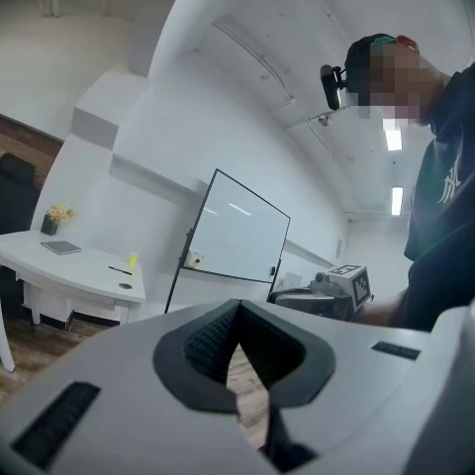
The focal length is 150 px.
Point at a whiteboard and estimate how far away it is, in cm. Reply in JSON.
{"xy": [239, 235], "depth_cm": 144.7}
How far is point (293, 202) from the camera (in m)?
2.271
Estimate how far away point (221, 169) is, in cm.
144.8
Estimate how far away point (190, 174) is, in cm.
125.6
